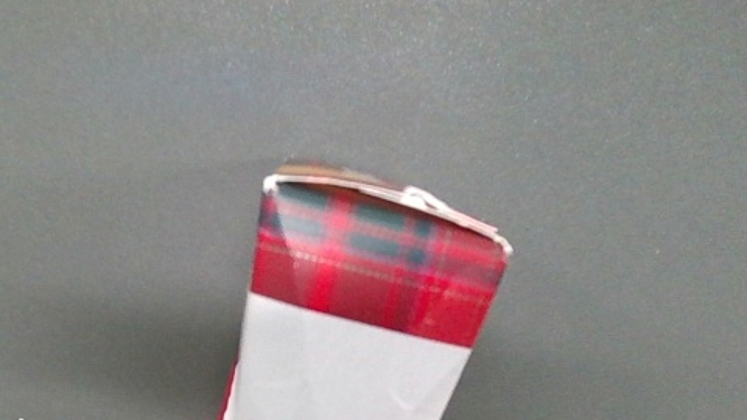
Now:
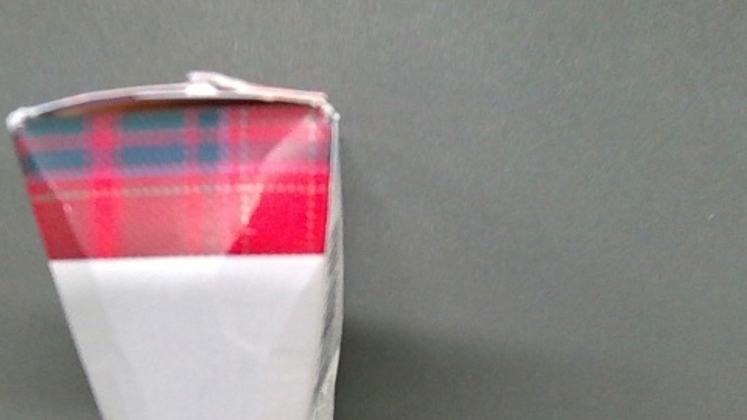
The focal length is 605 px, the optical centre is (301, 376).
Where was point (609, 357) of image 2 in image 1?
[557, 373]
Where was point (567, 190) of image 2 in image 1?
[527, 217]
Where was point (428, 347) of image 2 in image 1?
hidden
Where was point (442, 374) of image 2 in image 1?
hidden
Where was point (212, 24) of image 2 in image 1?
[209, 40]
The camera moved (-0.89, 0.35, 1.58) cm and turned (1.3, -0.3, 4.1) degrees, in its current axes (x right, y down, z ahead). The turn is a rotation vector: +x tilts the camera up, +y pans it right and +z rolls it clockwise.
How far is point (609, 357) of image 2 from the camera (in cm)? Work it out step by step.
Match in image 1: (557, 373)
Lens distortion: small
Without the rotation = (557, 373) rotated by (-1.3, 0.3, -4.1) degrees = (560, 368)
Disparity in x = 560 - 609 = -49 px
Pixels from centre = 560 - 301 = 259 px
Depth = (focal length * move right - pixels from centre * move ahead) / disparity = (605 * (-0.89) - 259 * 1.58) / (-49) = (-538.45 - 409.22) / (-49) = -947.67 / (-49) = 19.3 cm
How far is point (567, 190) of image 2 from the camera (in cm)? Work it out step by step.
Match in image 1: (527, 217)
Lens distortion: small
Without the rotation = (527, 217) rotated by (-1.3, 0.3, -4.1) degrees = (518, 216)
Disparity in x = 518 - 567 = -49 px
Pixels from centre = 518 - 301 = 217 px
Depth = (focal length * move right - pixels from centre * move ahead) / disparity = (605 * (-0.89) - 217 * 1.58) / (-49) = (-538.45 - 342.86) / (-49) = -881.31 / (-49) = 18.0 cm
